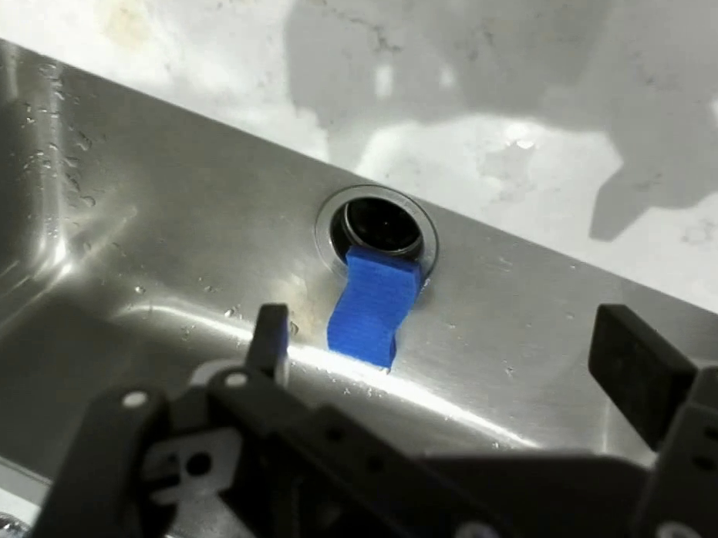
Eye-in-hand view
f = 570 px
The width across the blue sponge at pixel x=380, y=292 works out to 6.5 centimeters.
